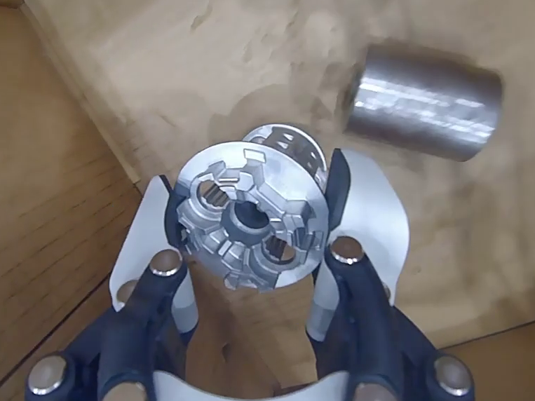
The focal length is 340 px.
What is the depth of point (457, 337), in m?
0.195
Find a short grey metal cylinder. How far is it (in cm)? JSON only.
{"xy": [418, 99], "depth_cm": 12.3}
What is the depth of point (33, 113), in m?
0.161
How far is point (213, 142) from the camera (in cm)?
18.3
